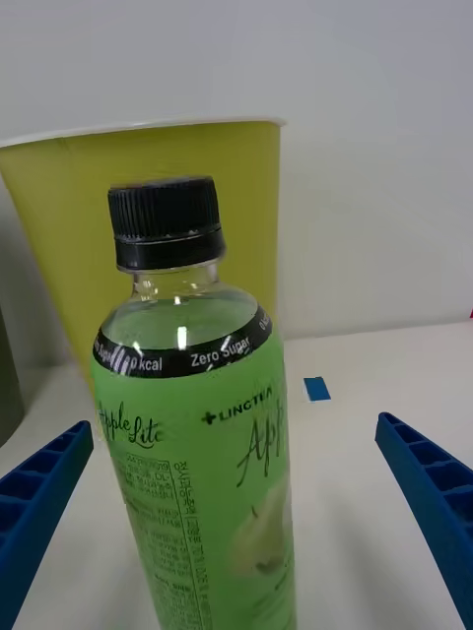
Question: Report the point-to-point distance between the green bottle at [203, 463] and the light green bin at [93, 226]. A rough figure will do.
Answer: 0.16 m.

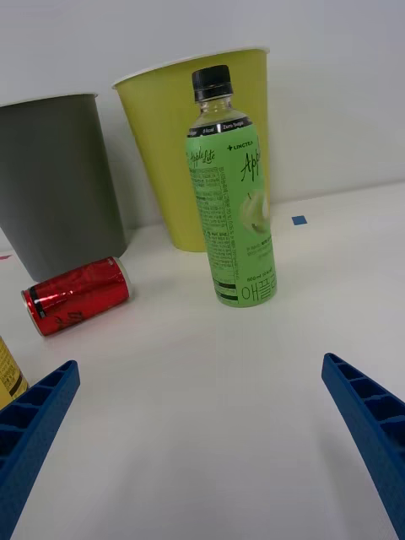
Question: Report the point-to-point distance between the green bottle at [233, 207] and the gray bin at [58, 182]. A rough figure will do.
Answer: 0.26 m.

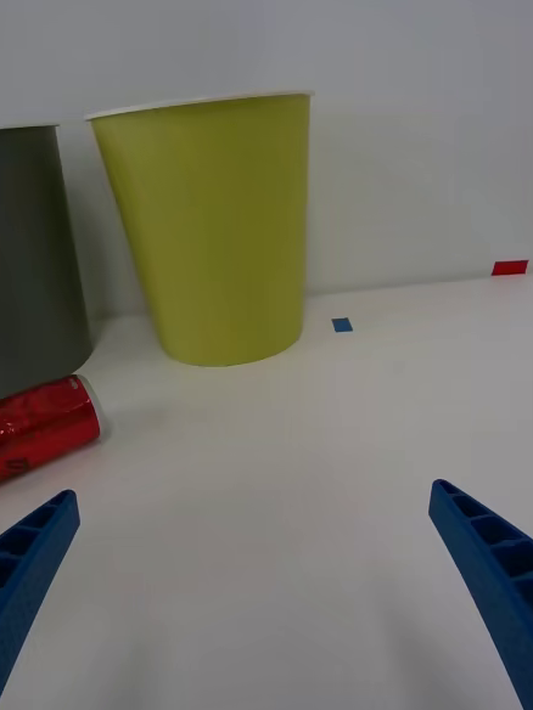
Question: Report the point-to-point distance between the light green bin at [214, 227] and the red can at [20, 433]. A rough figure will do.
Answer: 0.22 m.

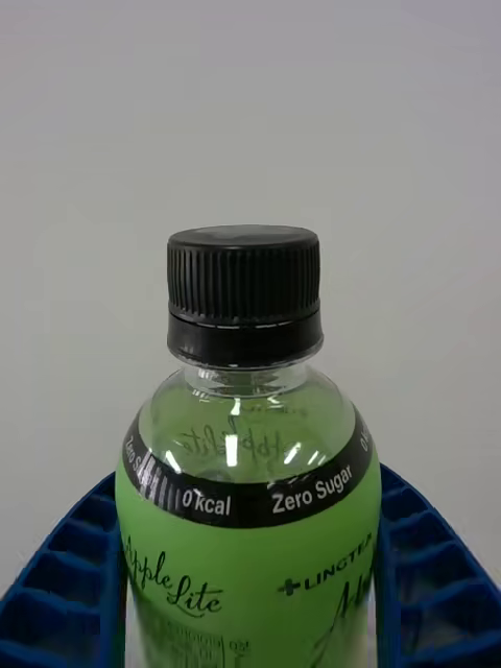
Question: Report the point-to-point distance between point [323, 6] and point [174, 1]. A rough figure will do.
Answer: 0.10 m.

